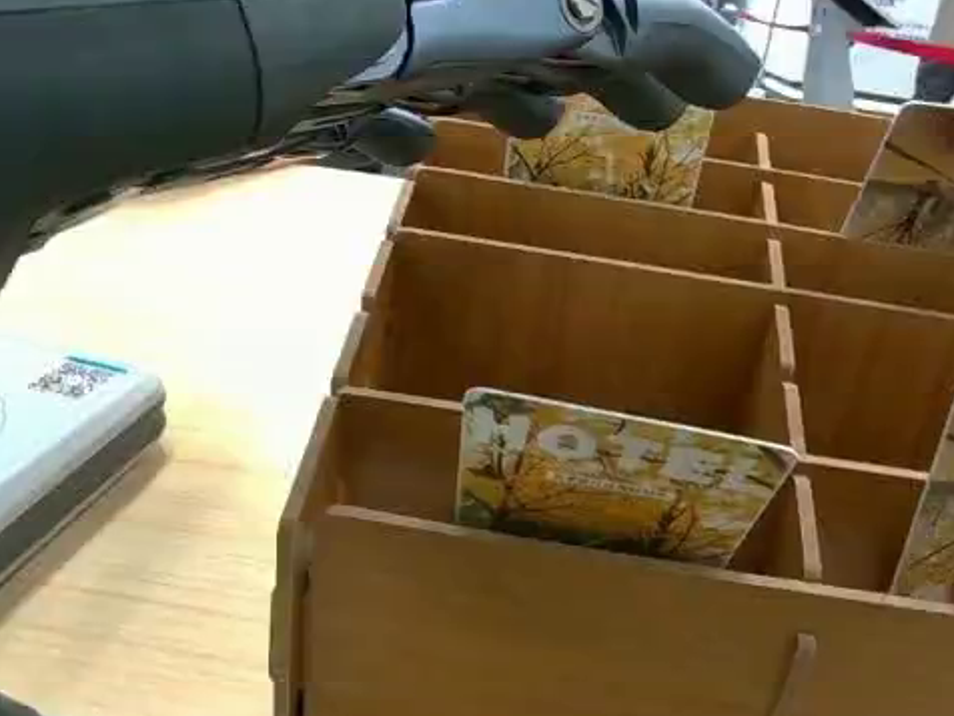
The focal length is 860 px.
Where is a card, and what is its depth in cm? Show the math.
Location: (614, 476)
Endpoints: (460, 454), (766, 508)
Size in the image = √((766 - 460)² + (508 - 454)²) = 311 px
Real size ≈ 4.5 cm
Depth = focal length · real size / size in the image = 860 · 4.5 / 311 = 12.4 cm
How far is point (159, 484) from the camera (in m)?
0.228
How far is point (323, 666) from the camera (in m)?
0.144
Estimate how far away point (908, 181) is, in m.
0.180
